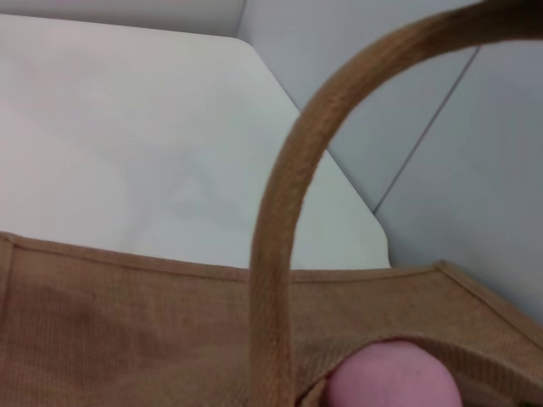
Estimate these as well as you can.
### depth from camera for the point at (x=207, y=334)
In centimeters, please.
36 centimeters.

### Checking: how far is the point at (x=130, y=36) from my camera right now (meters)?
0.67 meters.

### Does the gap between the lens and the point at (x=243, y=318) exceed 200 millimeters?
Yes.

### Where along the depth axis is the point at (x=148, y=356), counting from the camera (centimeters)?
33 centimeters.

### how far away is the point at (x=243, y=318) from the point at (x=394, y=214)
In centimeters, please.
23 centimeters.

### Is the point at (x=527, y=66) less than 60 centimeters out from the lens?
Yes.

